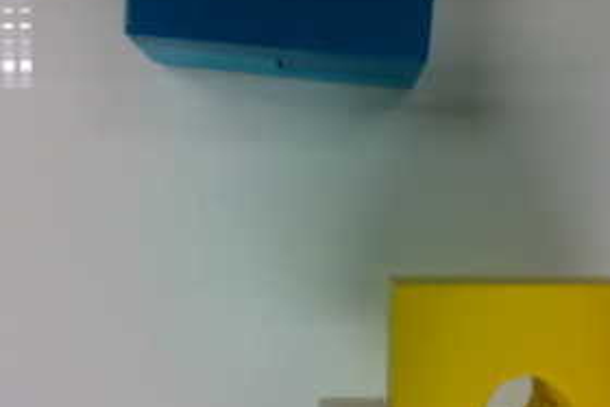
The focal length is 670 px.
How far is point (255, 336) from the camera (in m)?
0.178
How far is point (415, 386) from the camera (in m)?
0.113
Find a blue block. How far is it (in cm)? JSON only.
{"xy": [279, 29], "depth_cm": 14.8}
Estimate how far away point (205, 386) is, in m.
0.177
